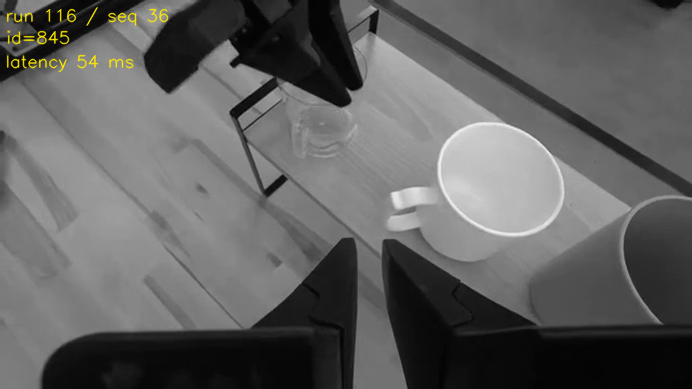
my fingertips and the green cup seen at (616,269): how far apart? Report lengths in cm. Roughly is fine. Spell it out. Fifteen centimetres.
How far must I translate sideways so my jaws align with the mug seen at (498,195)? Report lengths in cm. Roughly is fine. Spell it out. Eleven centimetres to the right.
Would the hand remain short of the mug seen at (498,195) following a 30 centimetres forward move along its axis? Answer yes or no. No.
